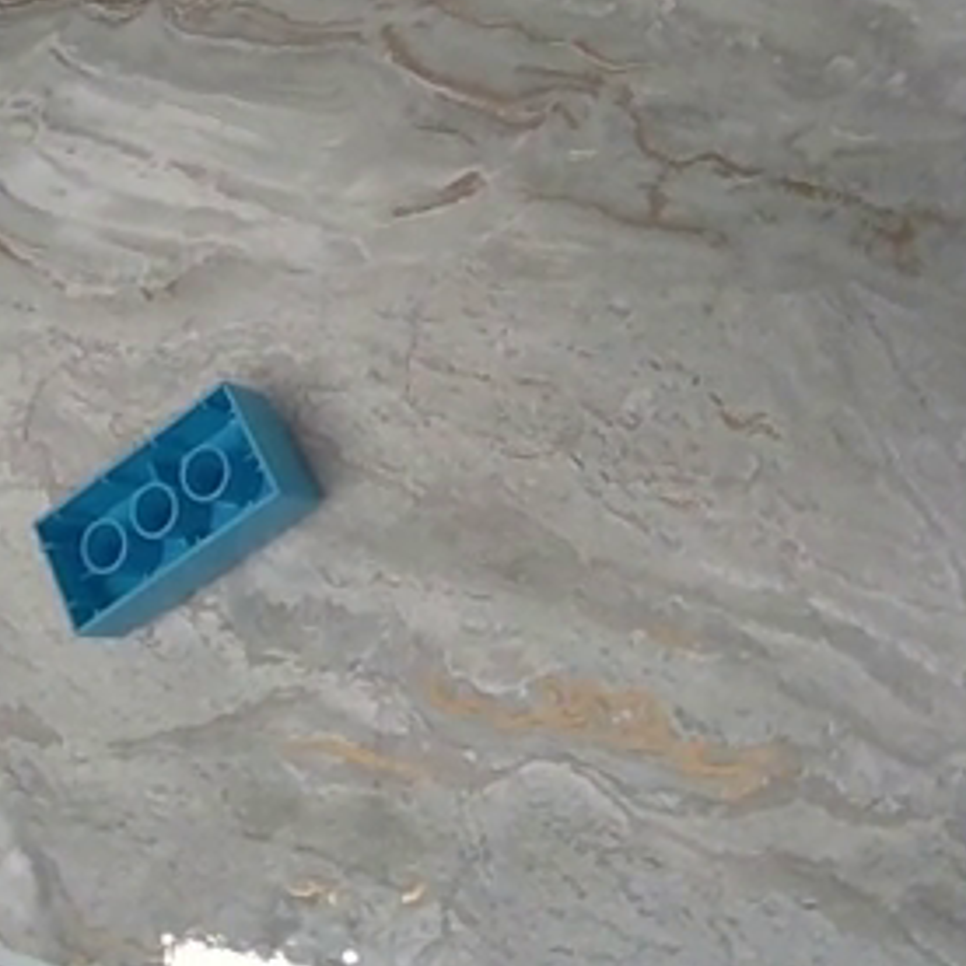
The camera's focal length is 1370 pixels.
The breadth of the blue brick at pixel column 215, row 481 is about 1.4 inches.
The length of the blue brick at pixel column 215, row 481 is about 2.7 inches.
